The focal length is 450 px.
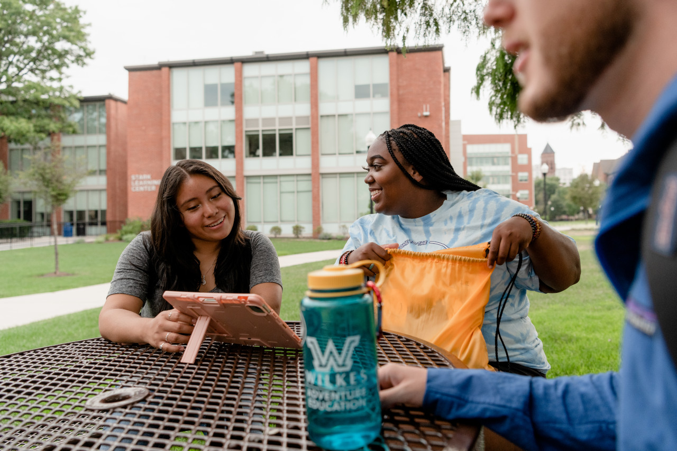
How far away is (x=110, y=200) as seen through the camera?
28078 mm

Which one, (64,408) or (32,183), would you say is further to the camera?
(32,183)

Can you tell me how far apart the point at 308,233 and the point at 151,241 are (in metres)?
20.9

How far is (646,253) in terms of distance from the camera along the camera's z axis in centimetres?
55

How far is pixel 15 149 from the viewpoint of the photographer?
95.7ft

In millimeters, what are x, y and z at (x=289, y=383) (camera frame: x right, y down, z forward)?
(-136, 439, 1251)

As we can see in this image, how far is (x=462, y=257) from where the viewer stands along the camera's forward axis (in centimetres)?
181

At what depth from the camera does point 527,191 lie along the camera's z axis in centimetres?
6975

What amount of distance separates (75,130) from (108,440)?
3115cm

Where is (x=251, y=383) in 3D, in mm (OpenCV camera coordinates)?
(-243, 440, 1252)

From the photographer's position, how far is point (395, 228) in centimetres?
236

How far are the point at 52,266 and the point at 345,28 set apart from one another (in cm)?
1265

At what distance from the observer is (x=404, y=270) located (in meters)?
1.94

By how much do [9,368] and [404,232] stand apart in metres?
1.72

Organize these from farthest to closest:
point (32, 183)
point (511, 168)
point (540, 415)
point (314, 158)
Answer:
1. point (511, 168)
2. point (314, 158)
3. point (32, 183)
4. point (540, 415)

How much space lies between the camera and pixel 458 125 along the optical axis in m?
37.1

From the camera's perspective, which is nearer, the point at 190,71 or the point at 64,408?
the point at 64,408

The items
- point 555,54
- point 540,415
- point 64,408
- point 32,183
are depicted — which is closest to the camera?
point 555,54

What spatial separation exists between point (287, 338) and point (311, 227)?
21.6m

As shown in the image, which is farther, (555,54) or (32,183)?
(32,183)

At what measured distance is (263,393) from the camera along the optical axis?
1179mm

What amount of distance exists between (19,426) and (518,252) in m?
1.64

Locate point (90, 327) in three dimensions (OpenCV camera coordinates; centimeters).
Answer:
(-306, 125, 553)
